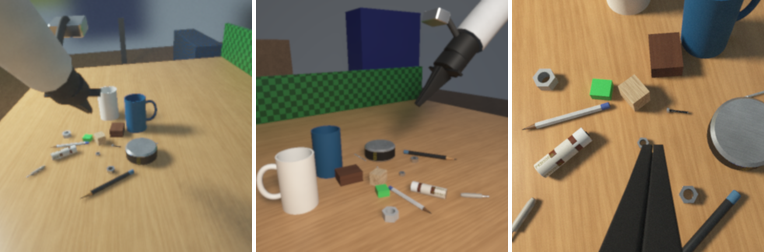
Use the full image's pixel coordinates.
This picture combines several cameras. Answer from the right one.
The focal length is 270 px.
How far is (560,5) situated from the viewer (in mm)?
420

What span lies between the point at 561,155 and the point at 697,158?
16.4 cm

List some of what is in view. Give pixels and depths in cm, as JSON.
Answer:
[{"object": "can", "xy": [745, 133], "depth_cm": 30.0}, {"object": "bolt", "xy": [676, 111], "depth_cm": 34.7}, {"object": "block", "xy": [634, 92], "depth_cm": 33.5}, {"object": "marker", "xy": [710, 224], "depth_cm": 29.6}, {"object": "nut", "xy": [694, 194], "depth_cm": 30.8}, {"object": "battery", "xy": [562, 153], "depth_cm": 32.6}]

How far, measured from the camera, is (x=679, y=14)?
39.8 cm

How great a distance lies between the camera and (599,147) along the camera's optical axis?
346 millimetres

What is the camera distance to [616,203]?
0.323m

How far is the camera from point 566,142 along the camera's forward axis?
0.330 metres

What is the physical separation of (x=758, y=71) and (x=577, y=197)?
0.941 feet

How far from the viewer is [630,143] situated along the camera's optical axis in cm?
34.4

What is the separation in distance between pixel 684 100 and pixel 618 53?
116 mm

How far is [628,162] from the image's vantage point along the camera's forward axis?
33.7cm

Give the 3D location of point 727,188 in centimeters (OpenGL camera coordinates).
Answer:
(10.8, -7.5, -31.7)

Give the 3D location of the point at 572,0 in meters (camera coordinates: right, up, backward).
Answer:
(-0.099, 0.190, -0.421)

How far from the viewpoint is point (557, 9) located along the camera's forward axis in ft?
1.368
